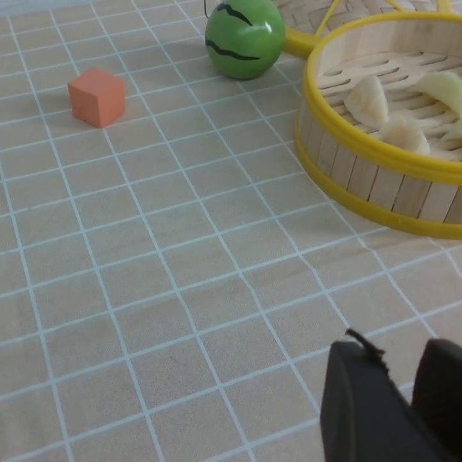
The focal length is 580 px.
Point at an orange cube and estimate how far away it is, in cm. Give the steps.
Position in the image: (98, 96)
Opposite edges: (93, 68), (103, 127)
Size in the image = √((103 - 93)² + (127 - 68)²) = 60 px
Physical size ≈ 5.4 cm
Distance = focal length × physical size / size in the image = 580 × 5.4 / 60 = 52.2 cm
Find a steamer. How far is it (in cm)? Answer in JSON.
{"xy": [407, 192], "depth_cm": 40.7}
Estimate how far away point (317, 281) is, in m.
0.404
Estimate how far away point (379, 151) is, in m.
0.396
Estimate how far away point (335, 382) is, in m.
0.107
